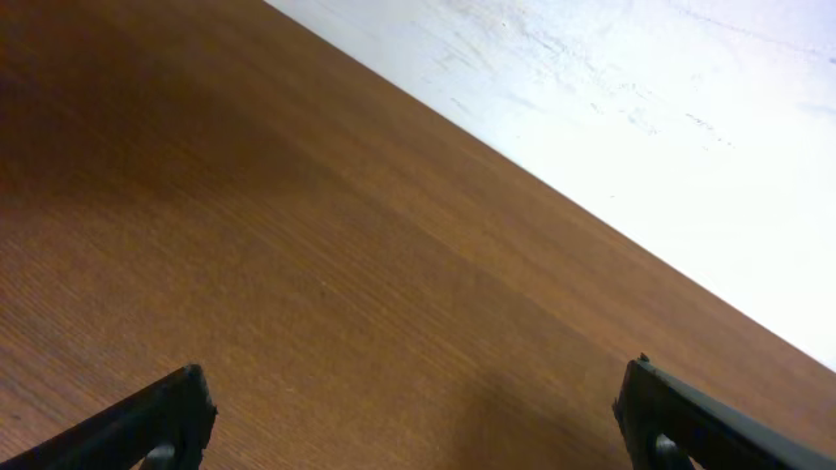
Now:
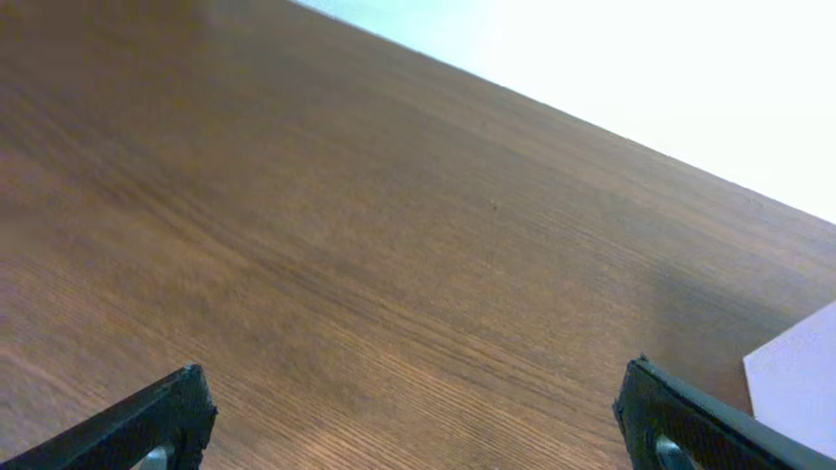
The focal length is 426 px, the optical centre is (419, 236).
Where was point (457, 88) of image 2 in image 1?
[355, 105]
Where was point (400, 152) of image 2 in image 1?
[238, 212]
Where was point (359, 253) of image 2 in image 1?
[131, 367]
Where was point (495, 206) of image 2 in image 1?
[324, 294]
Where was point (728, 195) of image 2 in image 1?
[627, 269]
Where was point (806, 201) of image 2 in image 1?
[711, 284]
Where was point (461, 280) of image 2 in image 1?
[240, 401]
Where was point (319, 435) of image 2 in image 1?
out of view
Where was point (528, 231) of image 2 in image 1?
[350, 330]
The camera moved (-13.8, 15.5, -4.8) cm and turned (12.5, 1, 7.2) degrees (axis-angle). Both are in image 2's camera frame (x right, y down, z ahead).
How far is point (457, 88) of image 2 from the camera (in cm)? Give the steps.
Same point in image 1: (355, 105)
Lens distortion: small
With the camera's turn undone = (355, 105) rotated by (-12.5, -1, -7.2) degrees = (340, 210)
Disparity in y = 210 - 88 = 122 px
Pixels from centre = 210 - 236 = -26 px
Depth = (focal length × move down - pixels from centre × move ahead) / disparity = (426 × 15.5 - (-26) × (-4.8)) / 122 = (6603 - 124.8) / 122 = 6478.2 / 122 = 53.1 cm
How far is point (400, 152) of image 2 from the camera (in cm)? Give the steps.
Same point in image 1: (238, 212)
Lens distortion: small
With the camera's turn undone = (238, 212) rotated by (-12.5, -1, -7.2) degrees = (230, 330)
Disparity in y = 330 - 152 = 178 px
Pixels from centre = 330 - 236 = 94 px
Depth = (focal length × move down - pixels from centre × move ahead) / disparity = (426 × 15.5 - 94 × (-4.8)) / 178 = (6603 - (-451.2)) / 178 = 7054.2 / 178 = 39.6 cm
